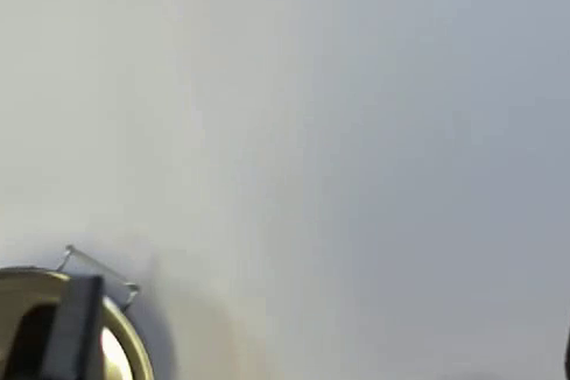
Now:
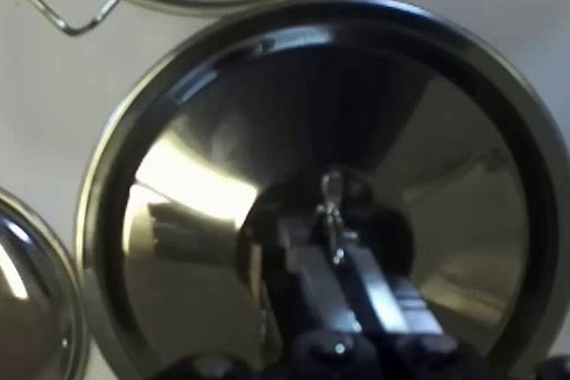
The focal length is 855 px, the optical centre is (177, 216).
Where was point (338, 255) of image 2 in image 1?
moved
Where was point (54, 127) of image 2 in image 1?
out of view
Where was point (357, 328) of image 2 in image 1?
on the gripper
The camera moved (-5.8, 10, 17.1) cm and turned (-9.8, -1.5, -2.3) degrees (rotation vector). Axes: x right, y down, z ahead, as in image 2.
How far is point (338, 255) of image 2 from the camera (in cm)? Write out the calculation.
Same point in image 1: it moved, so can't triangulate
Estimated depth ≈ 16.4 cm
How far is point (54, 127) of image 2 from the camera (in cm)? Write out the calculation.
Same point in image 1: out of view, so can't triangulate
Estimated depth ≈ 23.9 cm
